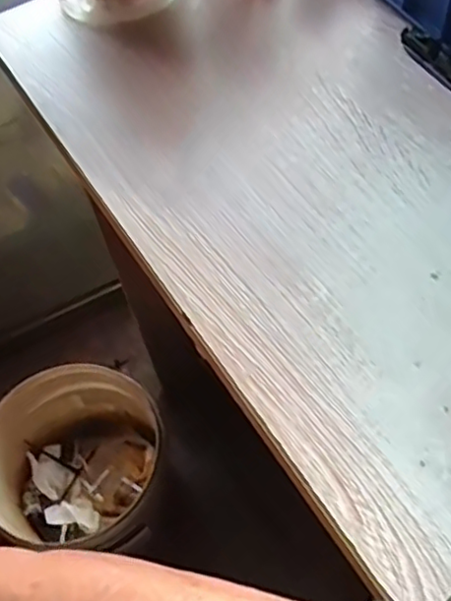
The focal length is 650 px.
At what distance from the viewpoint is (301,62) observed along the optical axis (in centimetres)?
52.2

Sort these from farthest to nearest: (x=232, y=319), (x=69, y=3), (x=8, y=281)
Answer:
(x=8, y=281)
(x=69, y=3)
(x=232, y=319)

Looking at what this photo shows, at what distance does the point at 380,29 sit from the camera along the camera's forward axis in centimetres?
54.0

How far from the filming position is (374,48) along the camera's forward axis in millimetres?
524

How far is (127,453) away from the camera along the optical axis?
105.4 centimetres

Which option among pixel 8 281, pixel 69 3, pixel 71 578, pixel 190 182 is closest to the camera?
pixel 71 578

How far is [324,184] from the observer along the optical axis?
0.45 metres

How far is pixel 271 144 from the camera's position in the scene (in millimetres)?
474

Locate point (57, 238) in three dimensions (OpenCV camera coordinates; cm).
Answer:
(-37.4, -13.9, 146.1)

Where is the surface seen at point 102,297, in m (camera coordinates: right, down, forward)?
(-0.230, -0.006, 1.228)

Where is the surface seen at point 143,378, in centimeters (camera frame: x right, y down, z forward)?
(-16.3, 15.6, 130.0)

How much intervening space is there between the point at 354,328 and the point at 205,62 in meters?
0.34

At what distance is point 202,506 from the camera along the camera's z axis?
2.913ft

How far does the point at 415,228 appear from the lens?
16.89 inches

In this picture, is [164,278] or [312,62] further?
[312,62]

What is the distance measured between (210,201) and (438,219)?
0.16 metres

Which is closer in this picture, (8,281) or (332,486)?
(332,486)

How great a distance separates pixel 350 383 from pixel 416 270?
0.09m

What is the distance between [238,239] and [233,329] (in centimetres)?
6.9

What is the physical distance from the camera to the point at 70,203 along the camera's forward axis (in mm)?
1437

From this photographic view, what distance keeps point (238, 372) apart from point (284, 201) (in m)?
0.13

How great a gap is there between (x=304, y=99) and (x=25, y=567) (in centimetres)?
37.2

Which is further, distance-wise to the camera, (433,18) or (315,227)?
(433,18)
